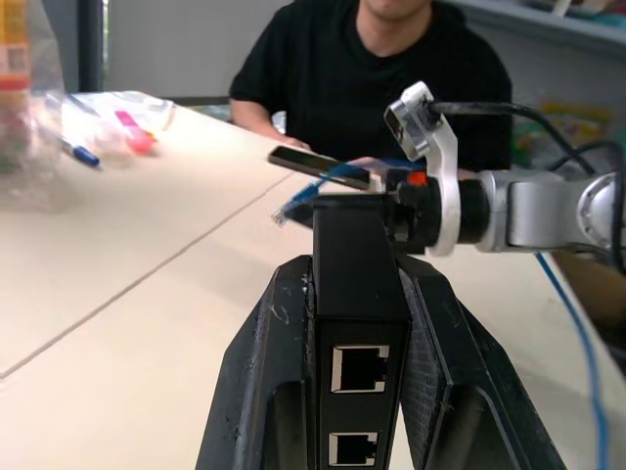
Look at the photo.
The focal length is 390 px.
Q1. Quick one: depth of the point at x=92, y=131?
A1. The depth is 436 mm.

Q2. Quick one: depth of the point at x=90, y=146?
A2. The depth is 429 mm.

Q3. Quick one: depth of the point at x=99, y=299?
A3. The depth is 253 mm.

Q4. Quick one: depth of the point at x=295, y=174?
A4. The depth is 569 mm.

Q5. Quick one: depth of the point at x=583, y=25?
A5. The depth is 1074 mm.

